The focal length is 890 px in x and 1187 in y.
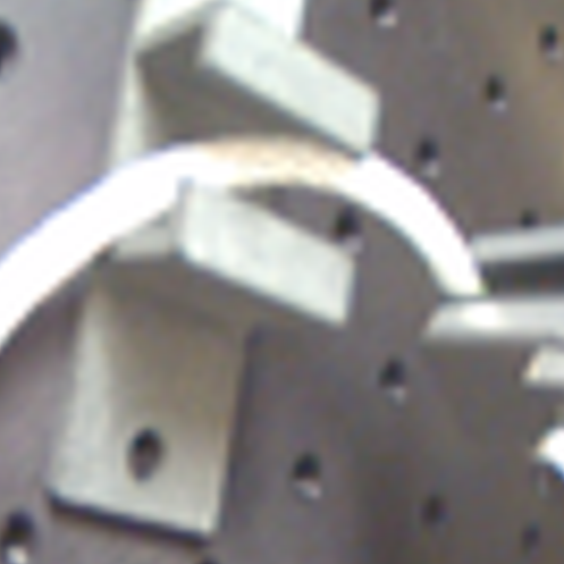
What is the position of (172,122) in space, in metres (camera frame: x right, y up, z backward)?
(-0.017, 0.019, -0.137)

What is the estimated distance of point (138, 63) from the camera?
13.4 cm

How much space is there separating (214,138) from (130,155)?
0.014 metres

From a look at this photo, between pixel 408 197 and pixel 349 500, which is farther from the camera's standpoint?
pixel 349 500

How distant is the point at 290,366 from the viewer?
0.156 m

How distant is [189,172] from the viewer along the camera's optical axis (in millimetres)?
127

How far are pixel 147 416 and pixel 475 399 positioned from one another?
0.164 ft

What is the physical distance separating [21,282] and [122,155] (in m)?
0.025

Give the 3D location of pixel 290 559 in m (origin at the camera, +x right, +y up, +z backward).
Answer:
(0.002, -0.037, -0.156)

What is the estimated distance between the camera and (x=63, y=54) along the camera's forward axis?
5.12 inches

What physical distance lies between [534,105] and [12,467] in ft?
0.434

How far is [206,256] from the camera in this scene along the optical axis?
11.1 centimetres

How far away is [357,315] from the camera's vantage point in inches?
6.50

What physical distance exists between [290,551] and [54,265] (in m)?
0.063

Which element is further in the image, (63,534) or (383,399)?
(383,399)

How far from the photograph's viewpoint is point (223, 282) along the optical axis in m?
0.118

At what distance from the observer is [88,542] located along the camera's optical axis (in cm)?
13.2

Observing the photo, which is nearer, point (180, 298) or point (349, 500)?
point (180, 298)

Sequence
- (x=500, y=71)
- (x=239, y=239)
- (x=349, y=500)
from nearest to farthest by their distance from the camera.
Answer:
(x=239, y=239) → (x=349, y=500) → (x=500, y=71)

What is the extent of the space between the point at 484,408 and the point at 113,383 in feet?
0.183

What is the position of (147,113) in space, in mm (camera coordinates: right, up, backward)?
(-21, 20, -135)

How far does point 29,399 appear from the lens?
0.127 m

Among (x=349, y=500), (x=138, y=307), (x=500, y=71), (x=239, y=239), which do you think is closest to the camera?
(x=239, y=239)
